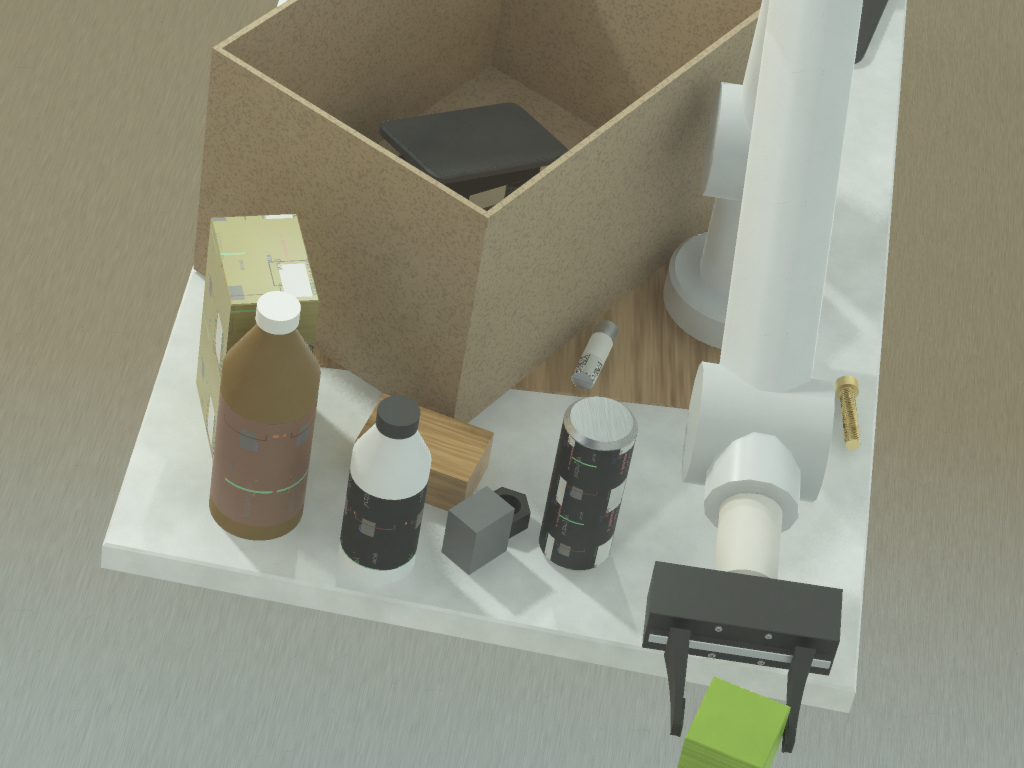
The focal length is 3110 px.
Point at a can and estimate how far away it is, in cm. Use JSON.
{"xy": [587, 483], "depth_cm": 220.1}
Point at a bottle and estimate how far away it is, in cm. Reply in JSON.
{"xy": [265, 425], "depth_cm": 216.7}
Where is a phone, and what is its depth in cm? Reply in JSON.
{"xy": [473, 142], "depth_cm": 247.6}
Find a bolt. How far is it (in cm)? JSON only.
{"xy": [849, 409], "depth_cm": 241.1}
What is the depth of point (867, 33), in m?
2.773
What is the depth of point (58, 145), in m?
3.946
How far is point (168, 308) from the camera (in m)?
3.759
